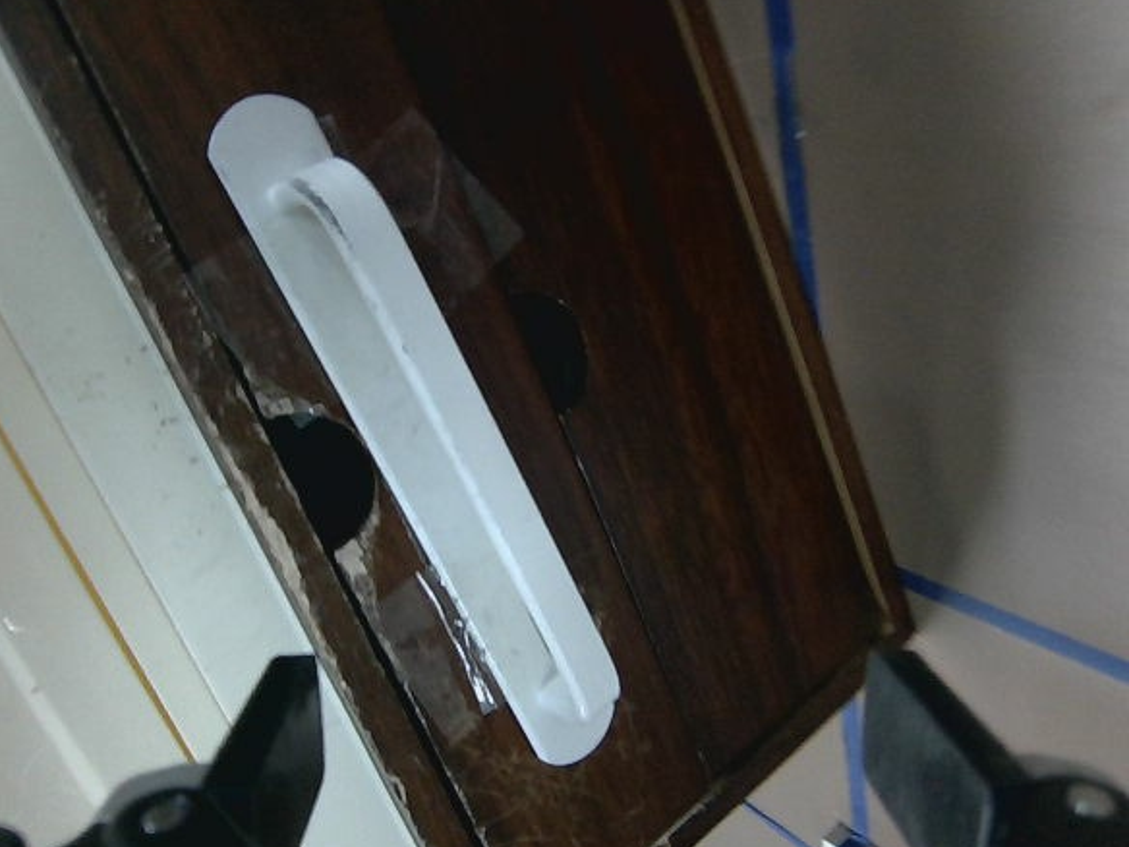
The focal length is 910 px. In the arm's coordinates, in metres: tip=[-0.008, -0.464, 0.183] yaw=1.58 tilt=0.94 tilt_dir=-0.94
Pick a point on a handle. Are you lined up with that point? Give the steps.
Handle: at (323, 231)
Where the gripper would land, going straight down: (1072, 282)
Error right in the picture ≈ -0.121 m
Error up in the picture ≈ 0.028 m
Picture right, in the arm's axes = (cos(yaw), sin(yaw)) = (cos(1.58), sin(1.58)) = (-0.009, 1.000)
Picture up, in the arm's axes = (-sin(yaw), cos(yaw)) = (-1.000, -0.009)
Move = error right × picture right + error up × picture up = -0.121 × (-0.009, 1.000) + 0.028 × (-1.000, -0.009) = (-0.027, -0.121) m
Target = tip + move = (-0.008, -0.464) + (-0.027, -0.121) = (-0.035, -0.585) m
Length of the move = √((-0.027)² + (-0.121)²) = 0.124 m
Lined up (within 0.02 m)? 0.124 ≥ 0.02, so no
